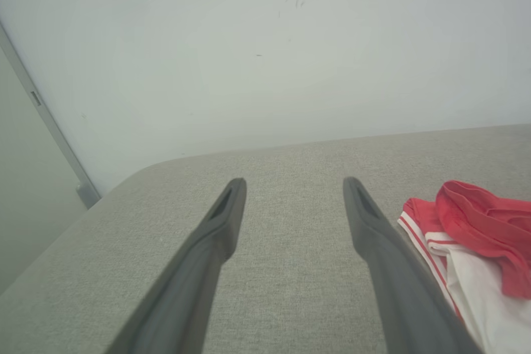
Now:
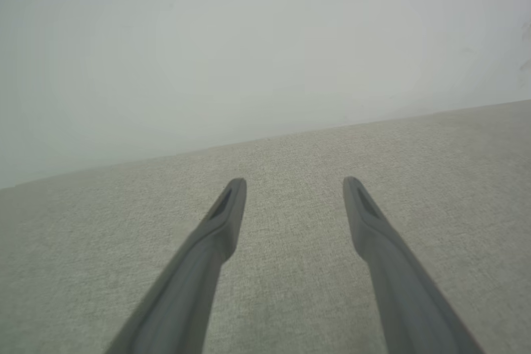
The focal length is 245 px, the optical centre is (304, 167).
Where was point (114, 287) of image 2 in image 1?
[282, 204]
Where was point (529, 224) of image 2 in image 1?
out of view
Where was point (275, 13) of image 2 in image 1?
[365, 44]
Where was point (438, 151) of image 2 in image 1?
[490, 151]
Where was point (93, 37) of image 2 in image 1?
[239, 63]
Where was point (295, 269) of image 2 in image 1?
[383, 204]
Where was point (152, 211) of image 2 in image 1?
[290, 173]
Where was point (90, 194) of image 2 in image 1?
[245, 162]
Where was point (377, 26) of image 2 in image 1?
[448, 51]
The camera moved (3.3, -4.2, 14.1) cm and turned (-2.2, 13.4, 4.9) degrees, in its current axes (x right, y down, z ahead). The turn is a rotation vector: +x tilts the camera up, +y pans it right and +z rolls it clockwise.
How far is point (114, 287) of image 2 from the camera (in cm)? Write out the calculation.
Match in image 1: (282, 204)
Lens distortion: too large to triangulate
Depth by eye: about 16.2 cm
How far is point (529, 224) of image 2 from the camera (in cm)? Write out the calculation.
Match in image 1: out of view, so can't triangulate
Depth by eye: about 18.4 cm
